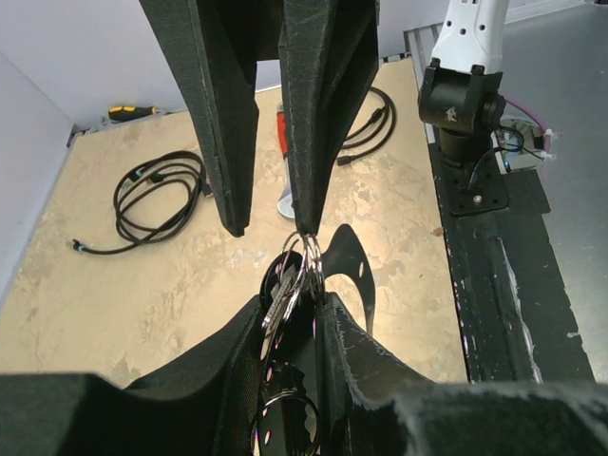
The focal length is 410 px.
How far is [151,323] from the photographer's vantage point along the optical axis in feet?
1.872

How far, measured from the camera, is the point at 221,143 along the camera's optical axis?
125 mm

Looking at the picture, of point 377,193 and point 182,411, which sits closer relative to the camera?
point 182,411

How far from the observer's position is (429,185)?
547 millimetres

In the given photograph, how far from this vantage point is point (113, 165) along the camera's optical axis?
79.1cm

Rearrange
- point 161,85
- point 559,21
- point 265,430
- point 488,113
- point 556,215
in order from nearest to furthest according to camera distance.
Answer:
point 265,430, point 488,113, point 556,215, point 559,21, point 161,85

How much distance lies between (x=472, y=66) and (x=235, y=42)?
34.8 cm

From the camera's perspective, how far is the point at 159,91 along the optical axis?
2.801ft

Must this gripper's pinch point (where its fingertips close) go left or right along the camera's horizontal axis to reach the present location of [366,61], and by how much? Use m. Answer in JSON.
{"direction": "right", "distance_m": 0.025}

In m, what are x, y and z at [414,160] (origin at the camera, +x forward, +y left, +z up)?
(0.577, -0.158, 0.097)

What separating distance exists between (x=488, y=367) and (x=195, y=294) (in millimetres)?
382

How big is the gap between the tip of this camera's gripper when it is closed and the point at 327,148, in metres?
0.055

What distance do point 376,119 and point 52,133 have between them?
68.6 cm

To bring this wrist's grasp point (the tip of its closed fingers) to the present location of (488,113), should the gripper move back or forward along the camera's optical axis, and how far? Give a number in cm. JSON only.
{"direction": "forward", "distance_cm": 28.0}

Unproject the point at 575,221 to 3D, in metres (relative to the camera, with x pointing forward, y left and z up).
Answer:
(0.452, -0.310, 0.007)

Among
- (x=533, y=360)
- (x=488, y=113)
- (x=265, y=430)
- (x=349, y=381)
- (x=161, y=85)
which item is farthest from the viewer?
(x=161, y=85)

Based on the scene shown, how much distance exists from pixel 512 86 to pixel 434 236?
269 mm

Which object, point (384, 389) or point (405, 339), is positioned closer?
point (384, 389)

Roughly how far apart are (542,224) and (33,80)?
957 millimetres

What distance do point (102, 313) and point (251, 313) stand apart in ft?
1.885

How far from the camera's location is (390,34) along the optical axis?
72.8 cm

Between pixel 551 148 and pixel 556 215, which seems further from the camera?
pixel 551 148

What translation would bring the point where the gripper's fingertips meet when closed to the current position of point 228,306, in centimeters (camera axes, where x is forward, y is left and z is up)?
(39.8, 9.7, -7.9)

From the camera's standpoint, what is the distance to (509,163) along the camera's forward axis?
518 millimetres

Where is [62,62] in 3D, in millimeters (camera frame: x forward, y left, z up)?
(804, 468, 321)

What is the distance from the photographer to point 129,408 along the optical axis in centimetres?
4.3

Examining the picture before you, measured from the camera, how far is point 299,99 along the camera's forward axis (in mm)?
114
